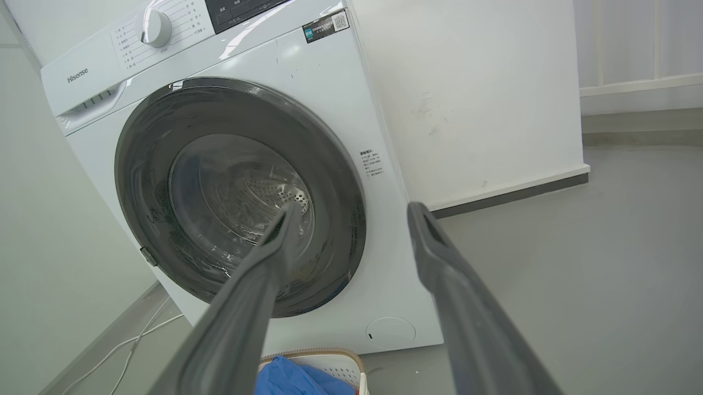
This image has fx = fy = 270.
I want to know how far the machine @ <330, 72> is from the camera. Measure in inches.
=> 16.0 in or so.
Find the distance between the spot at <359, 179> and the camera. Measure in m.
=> That's 0.455 m.
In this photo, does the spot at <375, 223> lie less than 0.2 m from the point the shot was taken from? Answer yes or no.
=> no
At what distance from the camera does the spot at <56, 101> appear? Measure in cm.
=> The depth is 47.9 cm.
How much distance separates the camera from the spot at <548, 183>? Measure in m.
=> About 1.034 m.
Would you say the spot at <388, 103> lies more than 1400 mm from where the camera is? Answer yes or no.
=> no
